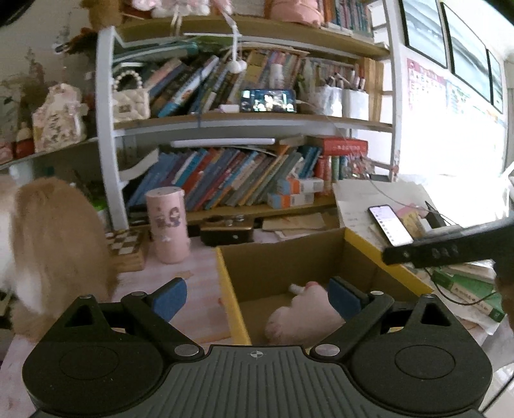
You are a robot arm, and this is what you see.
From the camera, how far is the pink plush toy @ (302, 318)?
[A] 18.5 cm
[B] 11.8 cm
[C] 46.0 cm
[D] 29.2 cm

D

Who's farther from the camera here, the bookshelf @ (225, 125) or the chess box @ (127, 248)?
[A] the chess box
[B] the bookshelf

B

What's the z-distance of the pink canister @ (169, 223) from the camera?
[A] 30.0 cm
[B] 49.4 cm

B

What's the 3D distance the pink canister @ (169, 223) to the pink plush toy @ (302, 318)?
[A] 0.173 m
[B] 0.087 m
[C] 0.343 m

C

